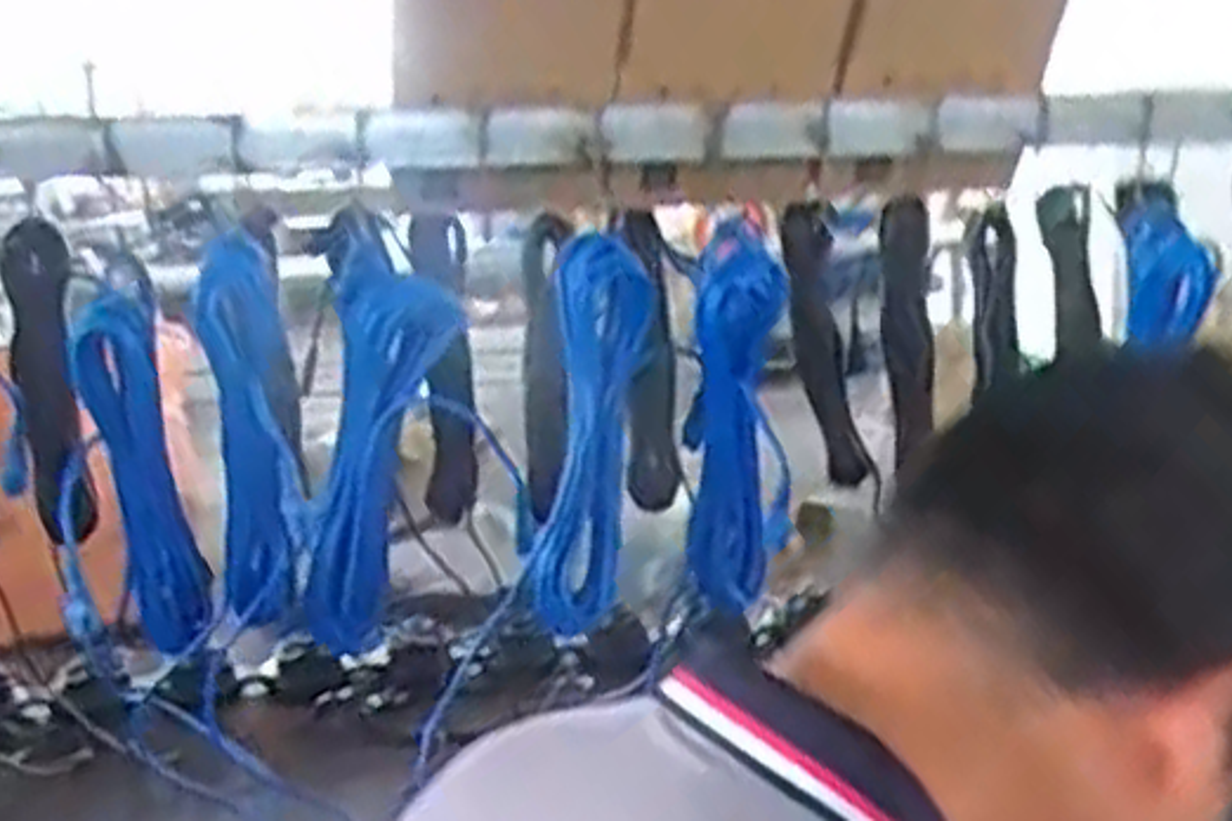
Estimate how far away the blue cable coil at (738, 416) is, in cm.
148.4
